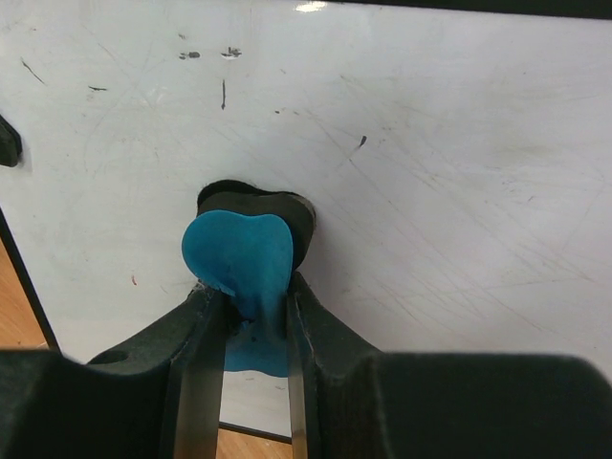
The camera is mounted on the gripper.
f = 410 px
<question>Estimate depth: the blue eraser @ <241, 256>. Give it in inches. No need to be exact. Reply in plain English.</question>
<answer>Depth: 4 in.</answer>
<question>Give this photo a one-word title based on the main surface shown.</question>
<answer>Whiteboard</answer>
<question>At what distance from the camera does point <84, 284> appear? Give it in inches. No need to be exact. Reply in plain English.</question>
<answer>I'd say 7 in.</answer>
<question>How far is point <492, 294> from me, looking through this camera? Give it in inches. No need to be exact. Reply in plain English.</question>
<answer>Close to 5 in.</answer>
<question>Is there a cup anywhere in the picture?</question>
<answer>No, there isn't.</answer>
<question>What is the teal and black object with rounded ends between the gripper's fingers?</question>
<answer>It looks like a dry-erase board eraser.</answer>
